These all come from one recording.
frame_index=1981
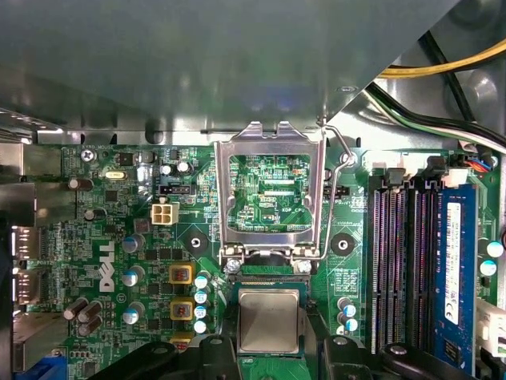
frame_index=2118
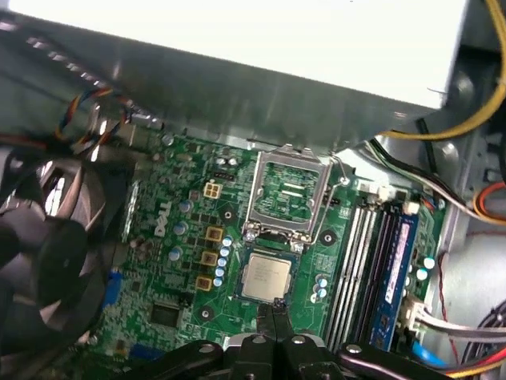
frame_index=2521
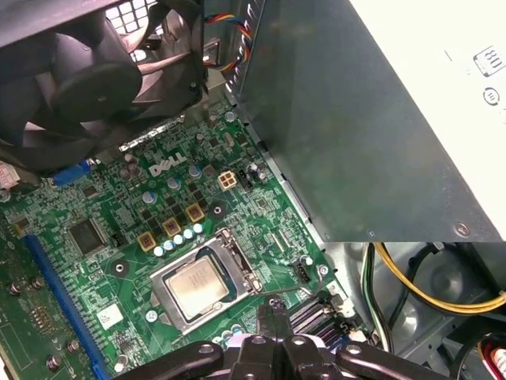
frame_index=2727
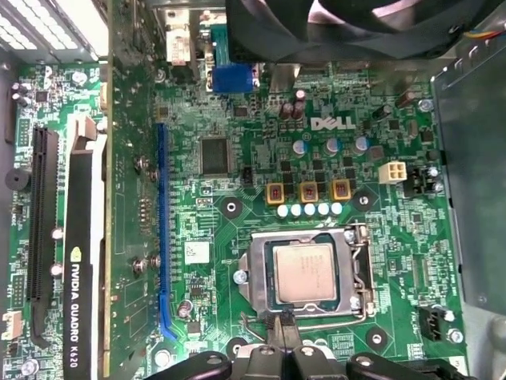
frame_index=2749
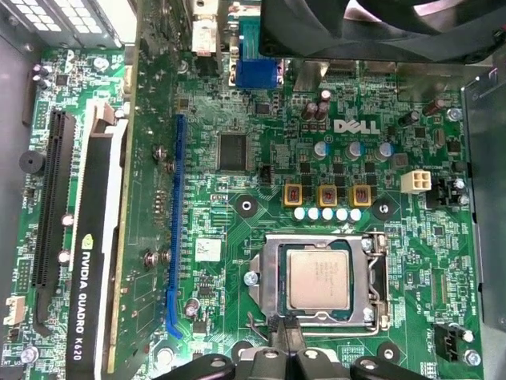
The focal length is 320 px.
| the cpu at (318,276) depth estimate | 16.1 cm. |
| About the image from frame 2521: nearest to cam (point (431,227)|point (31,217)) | Point (431,227). |
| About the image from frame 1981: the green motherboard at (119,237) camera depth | 16.3 cm. |
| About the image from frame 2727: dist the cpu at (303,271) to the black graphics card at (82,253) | 10.8 cm. |
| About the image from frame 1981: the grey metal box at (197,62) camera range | 7.6 cm. |
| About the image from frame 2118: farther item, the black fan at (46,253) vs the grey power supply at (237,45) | The black fan. |
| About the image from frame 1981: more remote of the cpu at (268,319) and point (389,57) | The cpu at (268,319). |
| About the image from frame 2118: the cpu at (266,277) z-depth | 22.7 cm. |
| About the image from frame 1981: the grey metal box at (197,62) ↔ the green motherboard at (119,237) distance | 11.8 cm. |
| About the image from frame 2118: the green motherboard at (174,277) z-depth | 23.4 cm. |
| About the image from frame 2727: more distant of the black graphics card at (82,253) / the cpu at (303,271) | The cpu. |
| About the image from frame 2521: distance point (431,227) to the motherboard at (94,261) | 19.7 cm. |
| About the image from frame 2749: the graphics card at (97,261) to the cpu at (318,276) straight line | 10.6 cm. |
